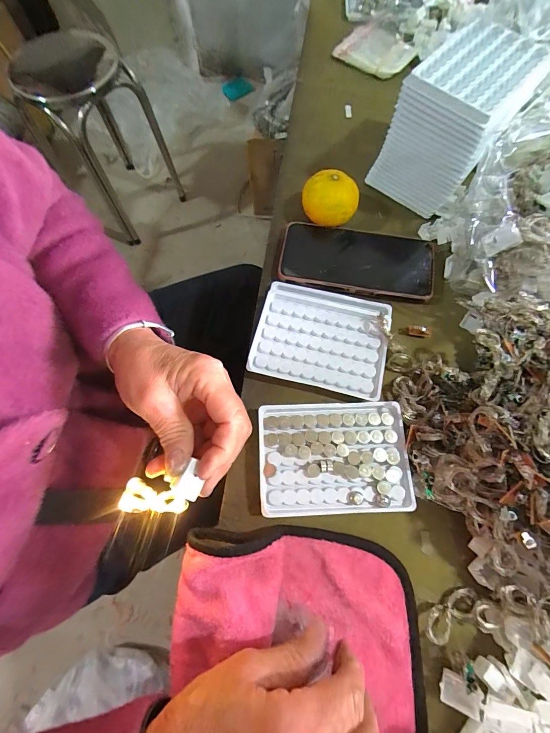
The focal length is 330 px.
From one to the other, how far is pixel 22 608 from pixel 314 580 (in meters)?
0.25

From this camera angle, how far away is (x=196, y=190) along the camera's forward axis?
136.6 centimetres

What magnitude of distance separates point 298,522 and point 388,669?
12.2cm

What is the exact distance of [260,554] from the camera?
258mm

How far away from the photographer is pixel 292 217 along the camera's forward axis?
1.297 ft

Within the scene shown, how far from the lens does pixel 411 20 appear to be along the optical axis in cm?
51.4

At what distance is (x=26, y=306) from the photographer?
25.0 centimetres

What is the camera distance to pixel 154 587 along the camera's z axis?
93.9 cm

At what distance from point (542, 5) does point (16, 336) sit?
73.2cm

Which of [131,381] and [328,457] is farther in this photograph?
[328,457]

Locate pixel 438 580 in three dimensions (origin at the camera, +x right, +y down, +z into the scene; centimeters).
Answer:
(13.6, 17.8, 27.3)

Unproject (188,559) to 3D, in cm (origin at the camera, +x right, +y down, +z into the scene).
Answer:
(-7.0, 15.7, 26.7)

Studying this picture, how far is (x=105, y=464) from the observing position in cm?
32.1

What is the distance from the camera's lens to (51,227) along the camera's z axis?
30.0cm

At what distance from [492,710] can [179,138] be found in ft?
5.58

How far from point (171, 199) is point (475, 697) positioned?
5.052 feet

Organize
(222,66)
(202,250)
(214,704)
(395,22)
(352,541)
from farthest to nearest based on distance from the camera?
(222,66)
(202,250)
(395,22)
(352,541)
(214,704)

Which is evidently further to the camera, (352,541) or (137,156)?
(137,156)

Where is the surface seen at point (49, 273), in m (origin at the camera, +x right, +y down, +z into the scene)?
(-0.199, -0.082, 0.290)

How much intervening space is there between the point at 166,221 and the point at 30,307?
4.041ft

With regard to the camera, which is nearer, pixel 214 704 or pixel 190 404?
pixel 214 704

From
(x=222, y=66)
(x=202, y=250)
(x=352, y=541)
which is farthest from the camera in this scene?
(x=222, y=66)

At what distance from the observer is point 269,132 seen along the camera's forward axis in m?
1.07
